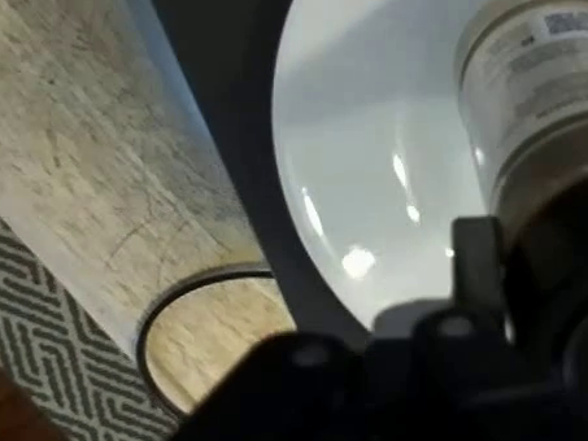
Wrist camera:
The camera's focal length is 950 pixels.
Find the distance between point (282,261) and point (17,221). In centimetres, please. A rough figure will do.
28
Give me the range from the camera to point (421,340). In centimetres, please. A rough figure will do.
12
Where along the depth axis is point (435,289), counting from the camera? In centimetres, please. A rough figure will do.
27
